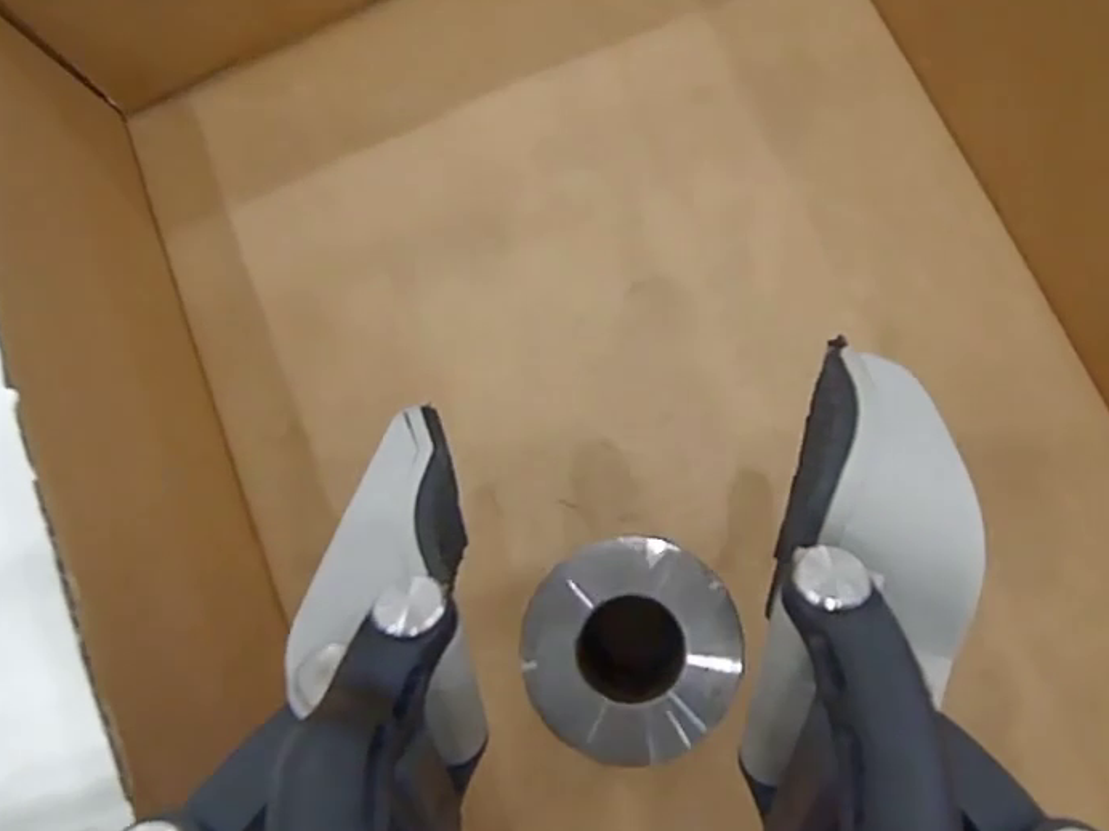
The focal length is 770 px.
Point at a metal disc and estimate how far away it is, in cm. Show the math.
Pixel: (629, 650)
Opposite edges: (552, 729), (711, 571)
Span in the image = sqrt((711 - 552)**2 + (729 - 571)**2) = 224 px
Real span ~ 3.7 cm
Depth = focal length * real span / span in the image = 770 * 3.7 / 224 = 12.7 cm
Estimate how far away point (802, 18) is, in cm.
20.4
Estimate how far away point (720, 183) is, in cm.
19.5
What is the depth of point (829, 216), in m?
0.19
